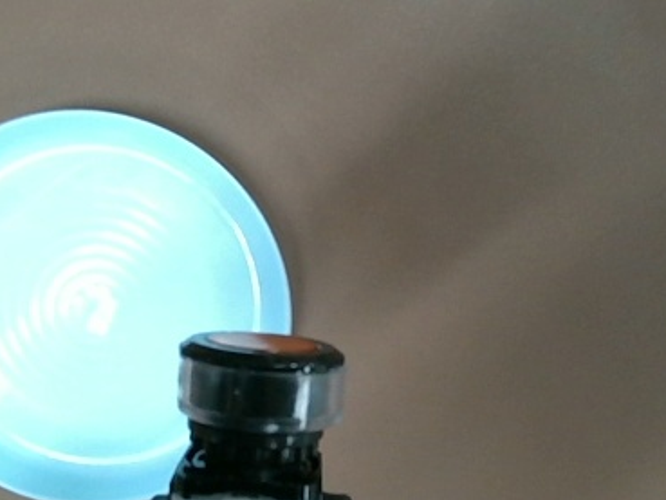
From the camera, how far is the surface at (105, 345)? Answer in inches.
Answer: 12.9 in.
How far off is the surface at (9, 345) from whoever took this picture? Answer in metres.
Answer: 0.321 m.
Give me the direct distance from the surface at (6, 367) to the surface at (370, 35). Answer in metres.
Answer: 0.232 m.
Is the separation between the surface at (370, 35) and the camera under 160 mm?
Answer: No.
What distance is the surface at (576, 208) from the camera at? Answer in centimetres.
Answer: 35.2 cm.
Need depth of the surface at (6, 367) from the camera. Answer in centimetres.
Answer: 32.2 cm.
